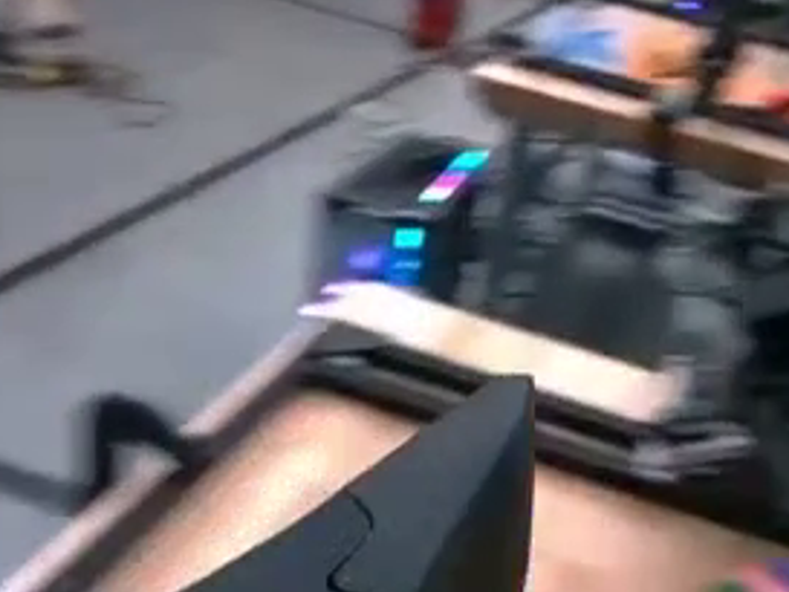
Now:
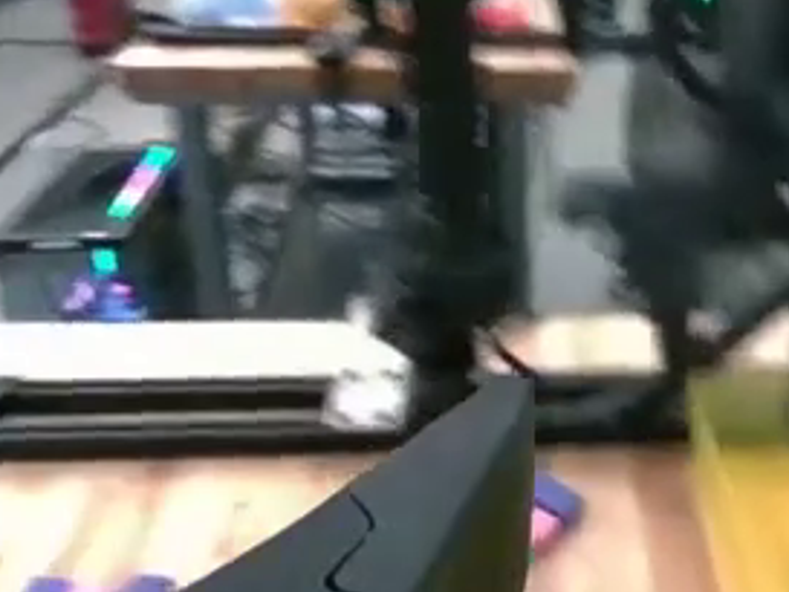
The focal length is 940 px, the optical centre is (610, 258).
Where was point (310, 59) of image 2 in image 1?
[647, 113]
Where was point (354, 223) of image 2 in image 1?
[617, 263]
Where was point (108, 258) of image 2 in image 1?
[415, 236]
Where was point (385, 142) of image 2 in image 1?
[658, 198]
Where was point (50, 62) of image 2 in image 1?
[382, 42]
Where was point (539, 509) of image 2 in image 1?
out of view
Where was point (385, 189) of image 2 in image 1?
[647, 239]
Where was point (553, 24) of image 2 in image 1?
out of view
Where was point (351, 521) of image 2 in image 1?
on the gripper
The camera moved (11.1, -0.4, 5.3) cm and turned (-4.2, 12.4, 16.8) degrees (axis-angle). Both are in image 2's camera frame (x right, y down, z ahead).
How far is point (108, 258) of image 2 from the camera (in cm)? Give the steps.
Match in image 1: (415, 236)
Lens distortion: small
Corrected for the turn = (415, 236) rotated by (4.2, -12.4, -16.8) degrees = (183, 256)
Shift in x = 183 − 108 = 75 px
Pixels from centre = 183 − 610 = -427 px
Depth = (focal length × move right − pixels from centre × move ahead) ÷ shift = (940 × 11.1 − (-427) × 5.3) ÷ 75 = (10434 − (-2263.1)) ÷ 75 = 12697.1 ÷ 75 = 169.3 cm
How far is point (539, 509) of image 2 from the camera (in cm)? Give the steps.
Match in image 1: out of view, so can't triangulate
Estimated depth ≈ 62.6 cm
